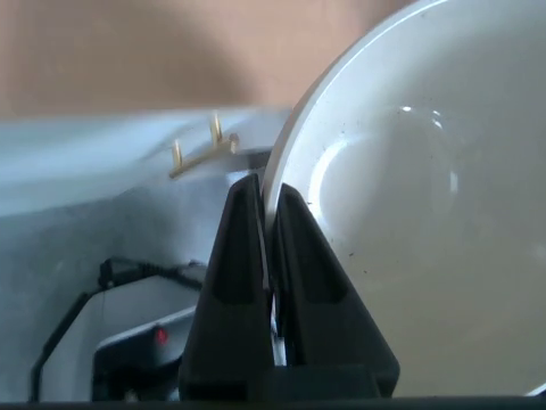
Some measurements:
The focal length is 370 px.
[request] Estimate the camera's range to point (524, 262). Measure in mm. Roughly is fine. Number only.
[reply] 159
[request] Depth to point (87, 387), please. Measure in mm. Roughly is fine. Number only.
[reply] 627
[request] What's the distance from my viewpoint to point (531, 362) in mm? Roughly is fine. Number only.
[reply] 146
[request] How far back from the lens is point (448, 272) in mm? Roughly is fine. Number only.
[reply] 165
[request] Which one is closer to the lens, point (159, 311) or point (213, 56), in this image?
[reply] point (213, 56)
